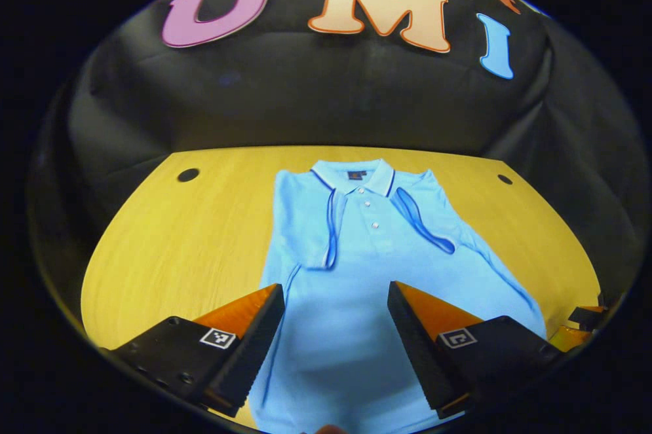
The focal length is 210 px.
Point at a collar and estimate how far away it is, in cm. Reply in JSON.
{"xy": [328, 171], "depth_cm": 36.7}
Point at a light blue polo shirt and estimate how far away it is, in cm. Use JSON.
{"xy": [372, 230], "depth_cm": 27.9}
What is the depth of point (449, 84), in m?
0.389
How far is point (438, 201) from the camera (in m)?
0.336
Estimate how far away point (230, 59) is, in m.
0.302
